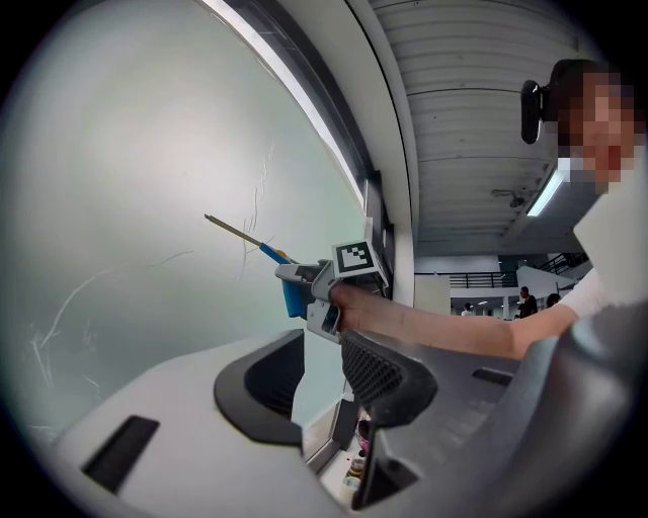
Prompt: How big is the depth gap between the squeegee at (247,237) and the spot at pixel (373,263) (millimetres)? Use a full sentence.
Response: Relative to the camera, the squeegee at (247,237) is deeper than the spot at pixel (373,263) by 93 mm.

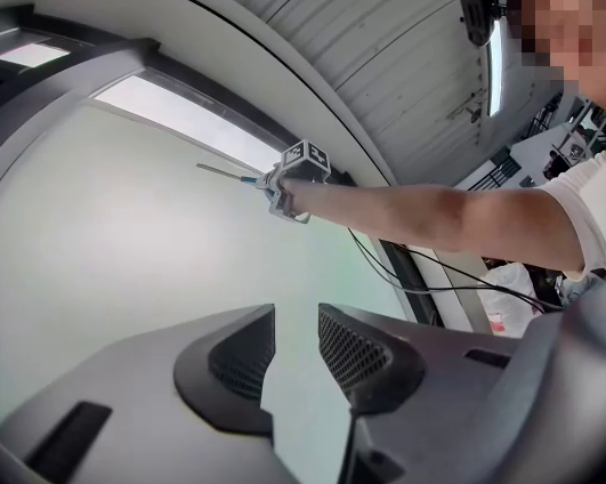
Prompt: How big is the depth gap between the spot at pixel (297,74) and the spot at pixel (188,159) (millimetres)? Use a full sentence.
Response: Relative to the camera, the spot at pixel (297,74) is deeper than the spot at pixel (188,159) by 392 mm.

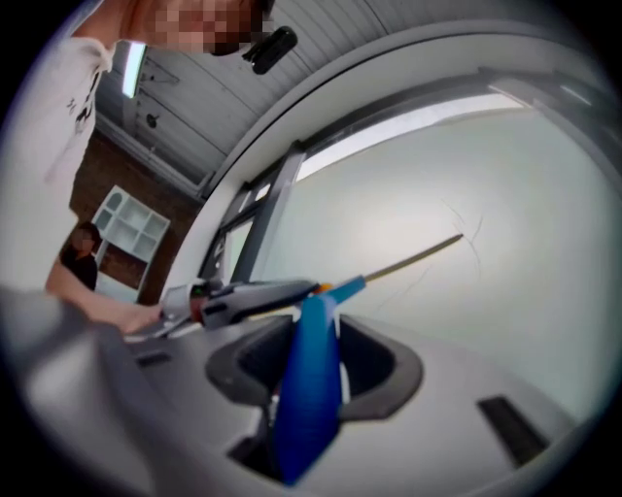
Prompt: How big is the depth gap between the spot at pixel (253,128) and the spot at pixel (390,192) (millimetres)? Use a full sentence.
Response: Relative to the camera, the spot at pixel (253,128) is deeper than the spot at pixel (390,192) by 711 mm.

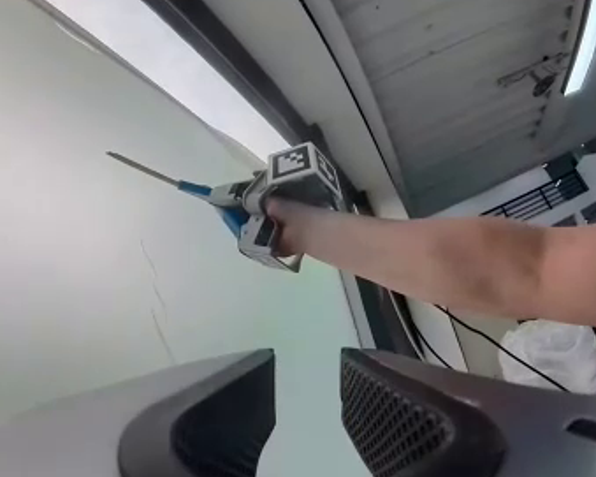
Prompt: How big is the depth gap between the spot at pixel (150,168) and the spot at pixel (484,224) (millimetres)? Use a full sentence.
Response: Relative to the camera, the spot at pixel (150,168) is deeper than the spot at pixel (484,224) by 175 mm.

